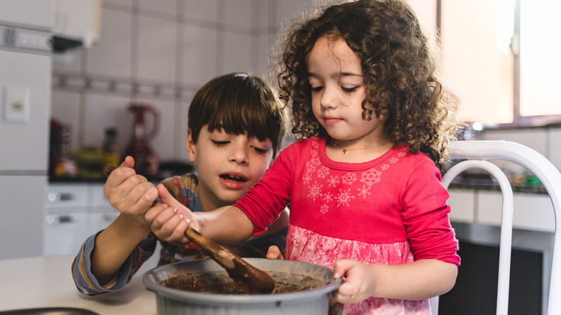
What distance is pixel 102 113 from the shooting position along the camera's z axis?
10.4ft

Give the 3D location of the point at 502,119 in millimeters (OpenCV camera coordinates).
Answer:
(1399, -238, 2932)

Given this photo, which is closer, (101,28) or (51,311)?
(51,311)

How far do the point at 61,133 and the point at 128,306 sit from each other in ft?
7.72

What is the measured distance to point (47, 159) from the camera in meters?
1.88

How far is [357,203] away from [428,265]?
5.5 inches

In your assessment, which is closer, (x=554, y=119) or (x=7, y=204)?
(x=7, y=204)

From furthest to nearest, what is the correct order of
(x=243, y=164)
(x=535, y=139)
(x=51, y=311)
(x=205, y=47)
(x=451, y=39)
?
(x=205, y=47)
(x=451, y=39)
(x=535, y=139)
(x=243, y=164)
(x=51, y=311)

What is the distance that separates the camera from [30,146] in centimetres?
184

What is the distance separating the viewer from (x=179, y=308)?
41cm

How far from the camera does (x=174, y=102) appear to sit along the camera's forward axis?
11.6ft

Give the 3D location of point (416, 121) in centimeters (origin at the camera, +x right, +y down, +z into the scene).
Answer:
(22, -6, 77)

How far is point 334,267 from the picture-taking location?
0.51m

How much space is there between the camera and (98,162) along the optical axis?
2.92m

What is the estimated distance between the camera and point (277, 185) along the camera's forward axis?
84cm

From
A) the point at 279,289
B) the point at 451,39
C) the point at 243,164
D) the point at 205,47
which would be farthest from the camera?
the point at 205,47

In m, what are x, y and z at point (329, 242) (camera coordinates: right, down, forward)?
(0.08, 0.13, 0.73)

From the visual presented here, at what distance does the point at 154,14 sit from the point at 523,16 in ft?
8.13

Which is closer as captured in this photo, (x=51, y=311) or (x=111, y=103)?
(x=51, y=311)

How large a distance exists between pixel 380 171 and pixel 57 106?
2.81 metres

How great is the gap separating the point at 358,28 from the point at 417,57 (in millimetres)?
125

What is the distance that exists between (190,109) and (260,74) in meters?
2.97

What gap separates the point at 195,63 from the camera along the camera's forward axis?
3.66 meters
